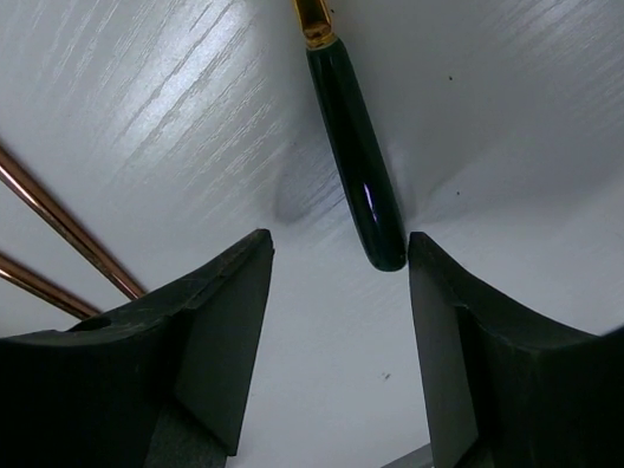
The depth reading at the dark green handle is 13 cm.
